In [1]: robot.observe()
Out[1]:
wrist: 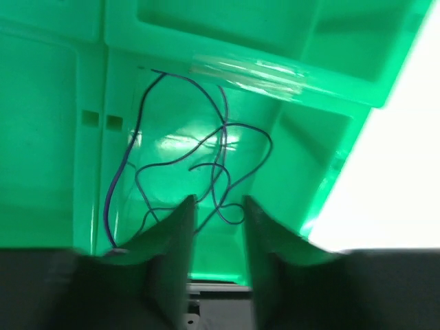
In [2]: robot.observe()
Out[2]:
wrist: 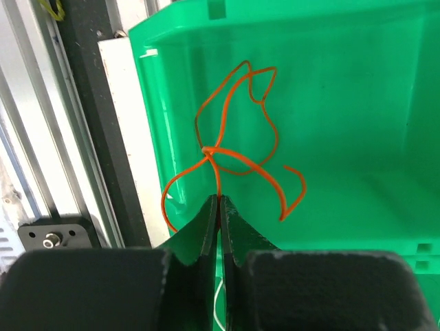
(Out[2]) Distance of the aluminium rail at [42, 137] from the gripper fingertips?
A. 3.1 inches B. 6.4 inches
B. 6.4 inches
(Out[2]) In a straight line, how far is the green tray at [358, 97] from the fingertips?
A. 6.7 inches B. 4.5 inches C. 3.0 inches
B. 4.5 inches
